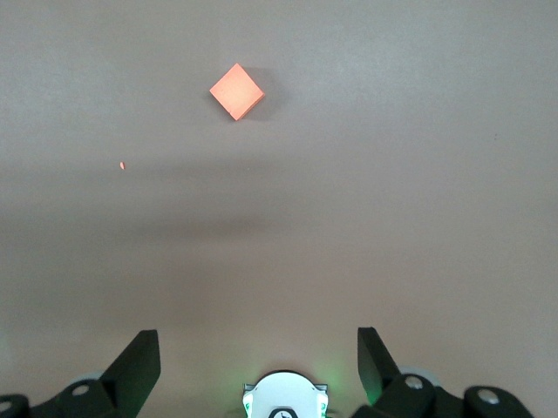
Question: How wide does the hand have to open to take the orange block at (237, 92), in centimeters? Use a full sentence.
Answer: The width across the orange block at (237, 92) works out to 6.4cm.

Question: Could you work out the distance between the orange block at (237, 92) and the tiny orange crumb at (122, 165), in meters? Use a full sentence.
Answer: The vector from the orange block at (237, 92) to the tiny orange crumb at (122, 165) has a length of 0.268m.

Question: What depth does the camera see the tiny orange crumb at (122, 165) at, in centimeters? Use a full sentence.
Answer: The estimated depth of the tiny orange crumb at (122, 165) from the camera is 62.7cm.

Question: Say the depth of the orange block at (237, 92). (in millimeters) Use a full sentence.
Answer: The orange block at (237, 92) appears at a camera distance of 527mm.

